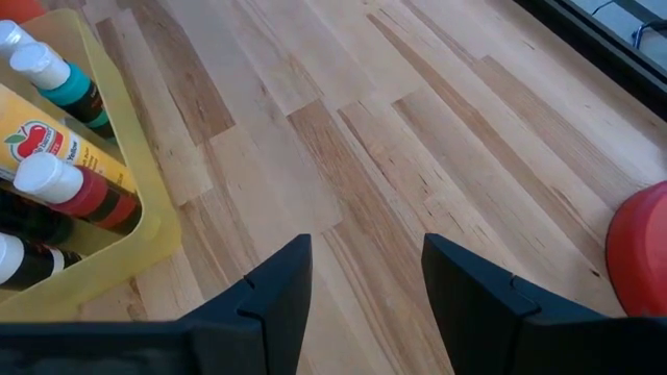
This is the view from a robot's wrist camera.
Suppose the cap seen at (49, 178) were carried across to the other side of the gripper. Would the gripper then be to the left of it, as the camera sees it?
yes
To centre the larger yellowish bottle seen at (33, 134) in the photo, should the larger yellowish bottle seen at (33, 134) be slid right or left, as seen from the camera?
right
